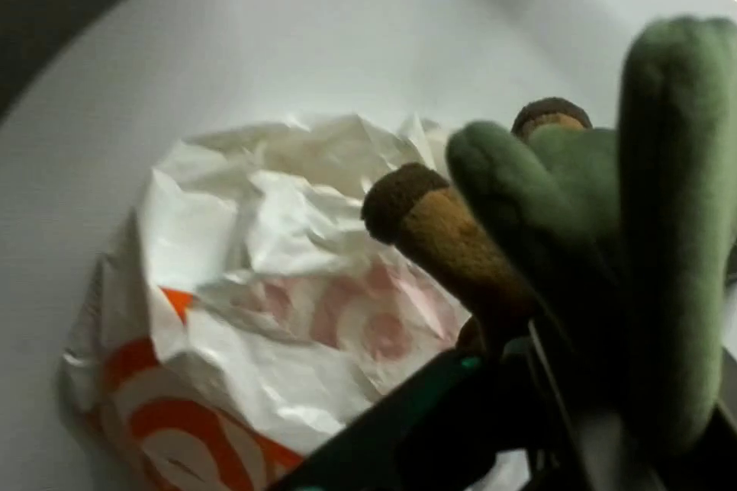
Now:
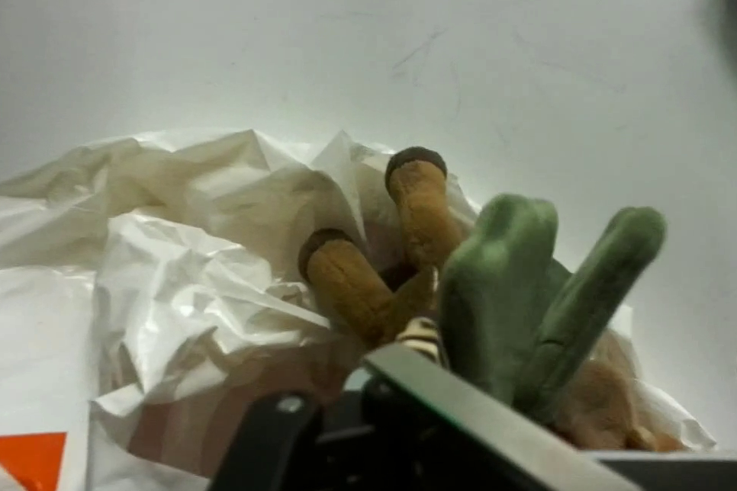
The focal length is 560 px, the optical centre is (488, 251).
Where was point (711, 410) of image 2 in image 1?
hidden
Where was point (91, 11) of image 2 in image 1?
[234, 101]
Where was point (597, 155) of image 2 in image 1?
hidden
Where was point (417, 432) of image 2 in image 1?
on the gripper
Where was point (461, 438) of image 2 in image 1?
on the gripper
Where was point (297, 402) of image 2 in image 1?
on the gripper
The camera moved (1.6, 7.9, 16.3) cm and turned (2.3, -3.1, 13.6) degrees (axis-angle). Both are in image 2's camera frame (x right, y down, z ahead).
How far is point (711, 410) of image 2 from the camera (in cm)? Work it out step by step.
In image 1: hidden, so can't triangulate
Estimated depth ≈ 33.4 cm
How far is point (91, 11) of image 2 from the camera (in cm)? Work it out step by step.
In image 1: (234, 101)
Lens distortion: small
Corrected for the turn = (234, 101) rotated by (-2.3, 3.1, -13.6) degrees = (247, 186)
Disparity in y = 186 - 11 = 175 px
Pixels from centre = 186 - 251 = -65 px
Depth = (focal length · move down - pixels from centre · move ahead) / disparity = (560 · 7.9 - (-65) · 16.3) / 175 = (4424 - (-1059.5)) / 175 = 5483.5 / 175 = 31.3 cm
